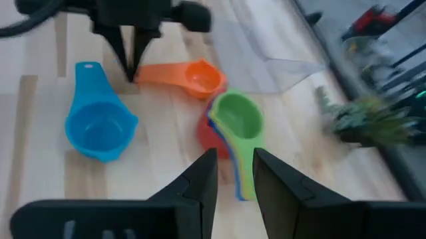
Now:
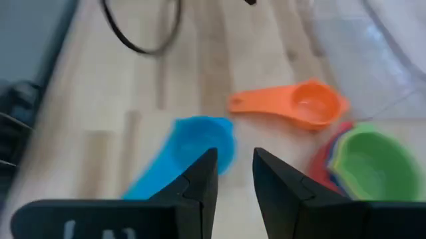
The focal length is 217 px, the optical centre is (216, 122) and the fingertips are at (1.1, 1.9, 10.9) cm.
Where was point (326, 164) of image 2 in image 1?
[206, 114]
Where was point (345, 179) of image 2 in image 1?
[218, 123]
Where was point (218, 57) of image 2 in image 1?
[124, 34]
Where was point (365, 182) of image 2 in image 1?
[231, 124]
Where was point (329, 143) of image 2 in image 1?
[210, 101]
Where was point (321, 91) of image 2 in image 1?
[208, 68]
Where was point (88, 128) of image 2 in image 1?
out of view
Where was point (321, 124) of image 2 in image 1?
[208, 92]
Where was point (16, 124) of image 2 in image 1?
out of view
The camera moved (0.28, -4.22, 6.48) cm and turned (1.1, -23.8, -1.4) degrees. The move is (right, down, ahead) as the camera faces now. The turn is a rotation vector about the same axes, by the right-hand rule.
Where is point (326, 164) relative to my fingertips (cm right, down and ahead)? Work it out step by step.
Same point in image 1: (206, 114)
Lens distortion: small
Corrected for the turn = (206, 114) rotated by (-1.1, 23.8, 1.4) degrees = (300, 119)
Parallax in y = 119 - 164 = -45 px
Pixels from centre = 119 - 122 = -3 px
Depth = (focal length * move down - pixels from centre * move ahead) / parallax = (217 * (-4.22) - (-3) * 6.48) / (-45) = (-915.74 - (-19.44)) / (-45) = -896.3 / (-45) = 19.9 cm
Right of the camera = (x - centre x) * depth / focal length = (326 - 216) * 19.9 / 217 = 10.1 cm
Down from the camera = (y - centre y) * depth / focal length = (164 - 122) * 19.9 / 217 = 3.9 cm
From the fingertips = (right, down, depth) - fingertips = (10.1, 3.9, 19.9) - (1.1, 1.9, 10.9) = (9.0, 2.0, 9.0) cm
Between the fingers? no
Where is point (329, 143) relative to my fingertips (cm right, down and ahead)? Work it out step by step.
Same point in image 1: (210, 101)
Lens distortion: small
Corrected for the turn = (210, 101) rotated by (-1.1, 23.8, 1.4) degrees = (305, 105)
Parallax in y = 105 - 143 = -38 px
Pixels from centre = 105 - 122 = -17 px
Depth = (focal length * move down - pixels from centre * move ahead) / parallax = (217 * (-4.22) - (-17) * 6.48) / (-38) = (-915.74 - (-110.16)) / (-38) = -805.58 / (-38) = 21.2 cm
Right of the camera ~ 11.2 cm
Down from the camera ~ 2.1 cm
From the fingertips = (right, down, depth) - fingertips = (11.2, 2.1, 21.2) - (1.1, 1.9, 10.9) = (10.1, 0.2, 10.3) cm
Between the fingers? no
